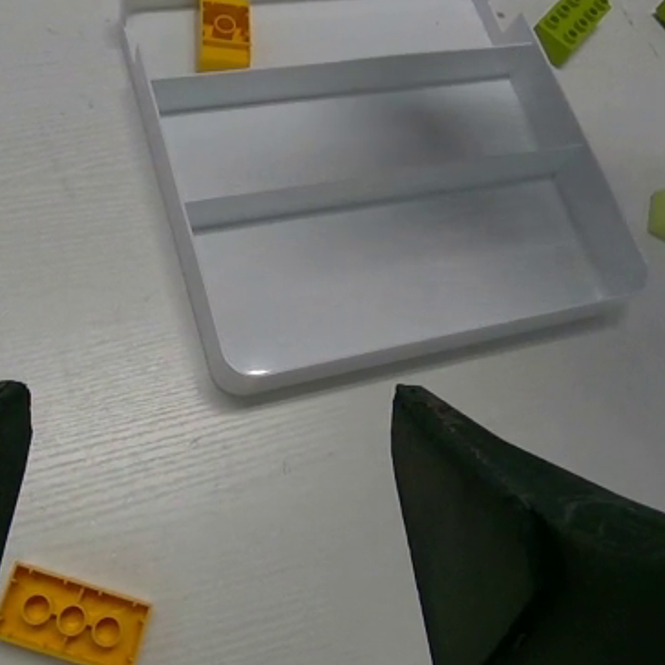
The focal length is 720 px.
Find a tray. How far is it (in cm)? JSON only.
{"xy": [379, 203], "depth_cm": 43.9}
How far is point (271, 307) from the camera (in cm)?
40.1
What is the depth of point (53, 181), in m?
0.407
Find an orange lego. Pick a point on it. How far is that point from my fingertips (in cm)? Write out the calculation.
Where the fingertips would meet: at (207, 400), depth ~ 14.9 cm
Orange lego: at (53, 614), depth ~ 31.8 cm
Ahead = object depth - fingertip depth = 31.8 - 14.9 = 16.9 cm
Right of the fingertips ~ -7.4 cm
Down from the fingertips ~ 11.5 cm
Distance = sqrt(ahead**2 + right**2 + down**2) = sqrt(16.9**2 + (-7.4)**2 + 11.5**2) = 21.7 cm
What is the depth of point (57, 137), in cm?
41.8
